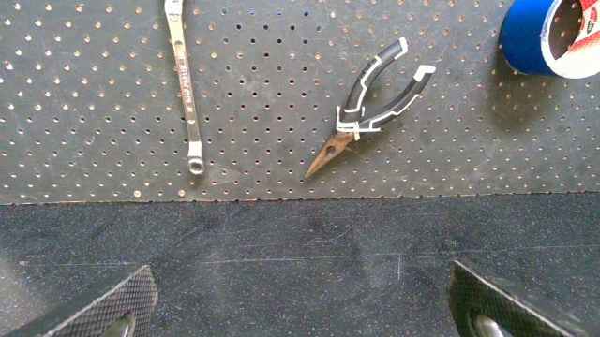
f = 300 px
**If I wanted my jaws lined up with the wrench located at (186, 89), how far would I slide sideways (inches)? Use a full sentence.**
The lateral shift required before the jaws line up with the wrench located at (186, 89) is 4.7 inches to the left.

**How far above or below the gripper's pointing line is the wrench located at (186, 89) in the wrist camera image (inches)? Use a full sentence.**
In the gripper frame, the vertical correction needed to align with the wrench located at (186, 89) is 0.5 inches up.

**how much further does the gripper need to advance to be level with the wrench located at (186, 89)
Give it in inches. Use a full sentence.**
Along the tool axis, the wrench located at (186, 89) sits beyond the tool tip by 8.8 inches.

